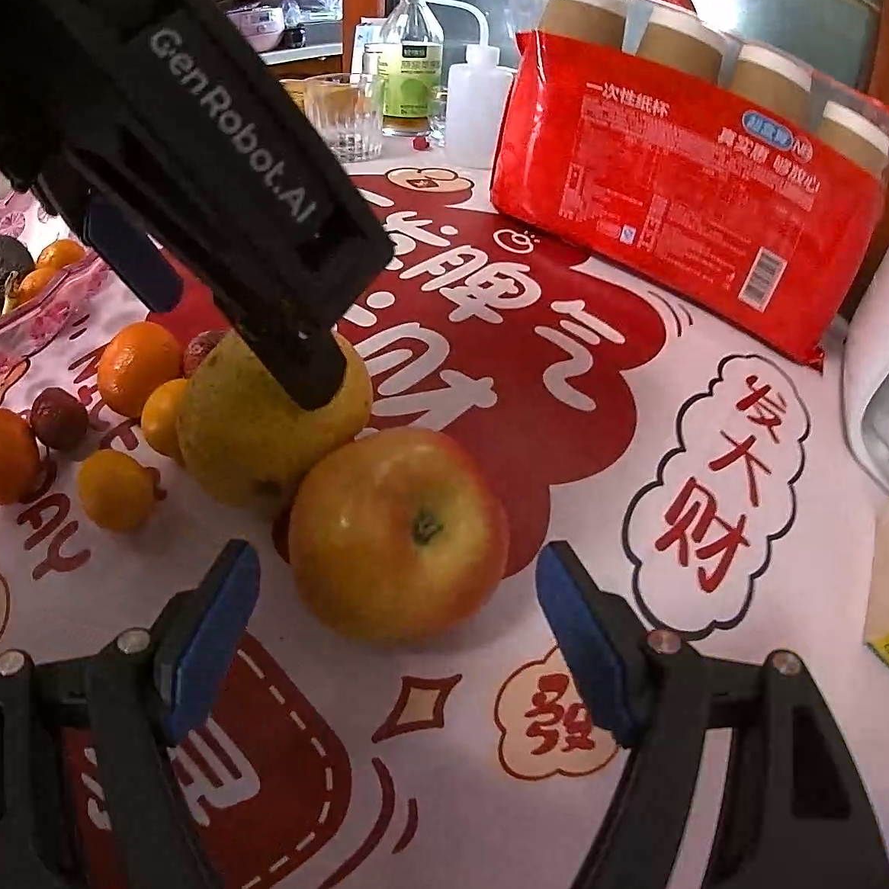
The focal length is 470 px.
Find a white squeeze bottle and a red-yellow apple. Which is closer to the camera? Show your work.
White squeeze bottle: at (476, 97), depth ≈ 36.1 cm
Red-yellow apple: at (399, 534), depth ≈ 11.6 cm
Depths: 11.6 < 36.1
Closer: red-yellow apple
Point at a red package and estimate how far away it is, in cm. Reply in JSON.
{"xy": [685, 203], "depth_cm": 23.8}
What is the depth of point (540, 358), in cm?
23.8
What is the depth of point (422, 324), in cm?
25.2
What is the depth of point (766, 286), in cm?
23.3
